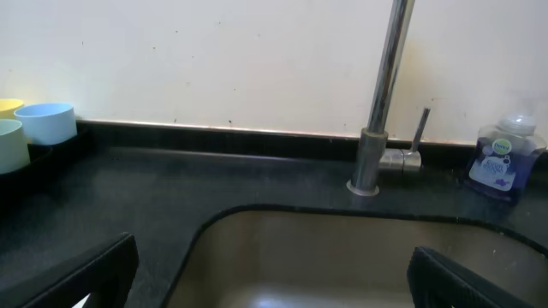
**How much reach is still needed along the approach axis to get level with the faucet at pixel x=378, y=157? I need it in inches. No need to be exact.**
11in

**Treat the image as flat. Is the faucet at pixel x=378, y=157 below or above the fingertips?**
Above

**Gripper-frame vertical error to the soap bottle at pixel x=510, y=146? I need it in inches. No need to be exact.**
Down: 4in

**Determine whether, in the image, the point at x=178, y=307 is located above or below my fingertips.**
Below

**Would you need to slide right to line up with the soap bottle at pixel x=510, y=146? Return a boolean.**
True

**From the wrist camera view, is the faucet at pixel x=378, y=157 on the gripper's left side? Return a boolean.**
False

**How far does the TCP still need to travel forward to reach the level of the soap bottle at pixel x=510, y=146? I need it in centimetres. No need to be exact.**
29cm

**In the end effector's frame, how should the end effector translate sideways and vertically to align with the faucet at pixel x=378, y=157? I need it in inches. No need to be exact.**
Right: 6in, then down: 4in

